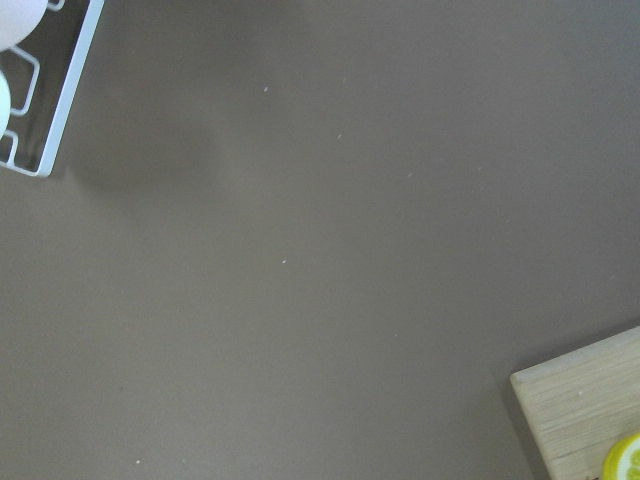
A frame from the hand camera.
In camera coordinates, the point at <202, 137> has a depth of 36 centimeters.
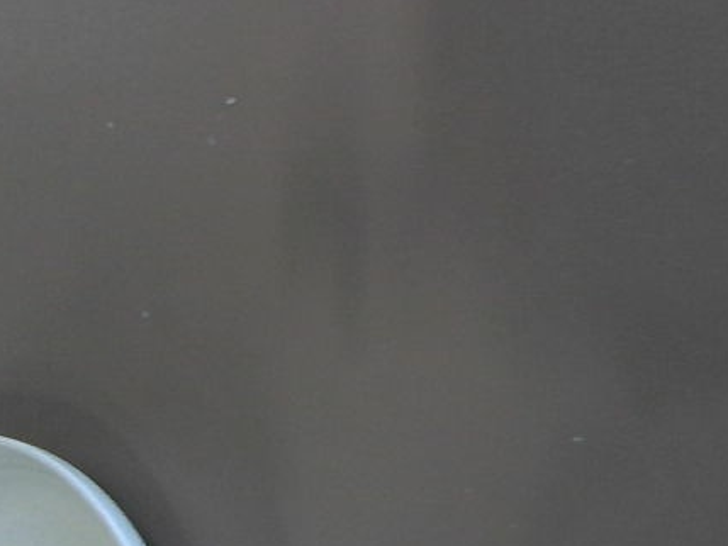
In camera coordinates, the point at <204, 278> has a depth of 31 centimeters.
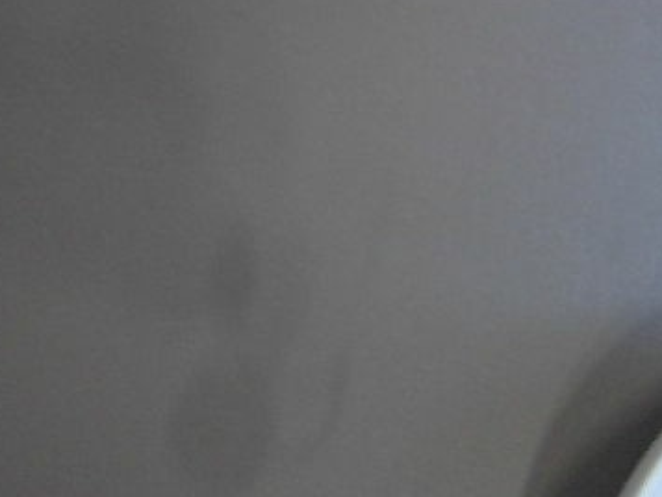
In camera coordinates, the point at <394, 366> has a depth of 25 centimeters.
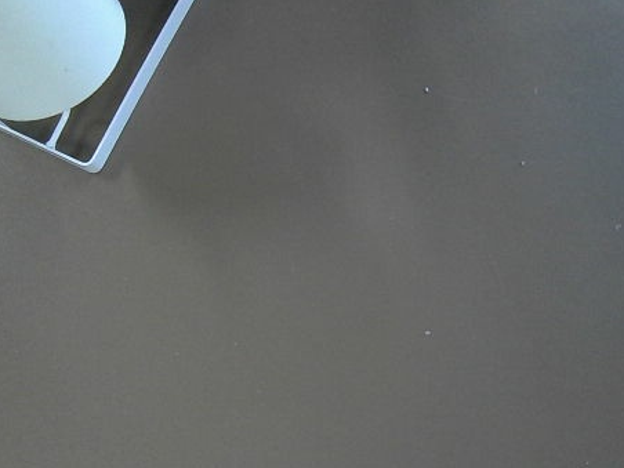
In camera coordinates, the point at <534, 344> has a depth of 33 centimeters.
